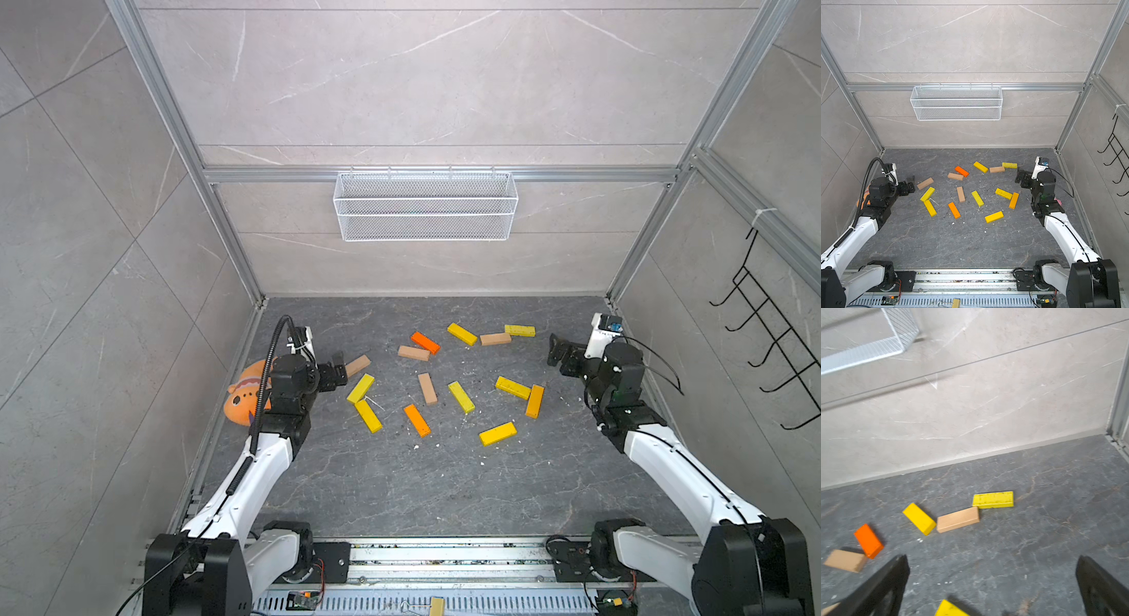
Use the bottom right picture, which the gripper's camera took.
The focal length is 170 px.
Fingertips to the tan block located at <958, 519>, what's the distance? roughly 285 millimeters
